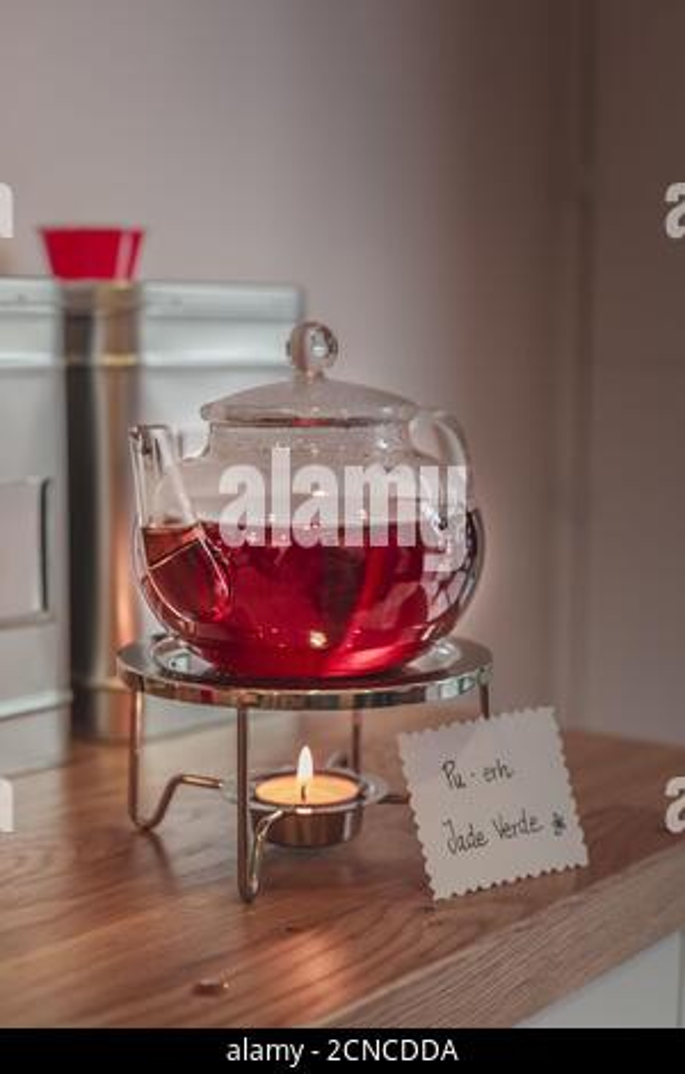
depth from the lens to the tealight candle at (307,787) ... 951mm
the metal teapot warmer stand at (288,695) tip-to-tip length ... 132mm
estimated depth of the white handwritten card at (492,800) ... 914mm
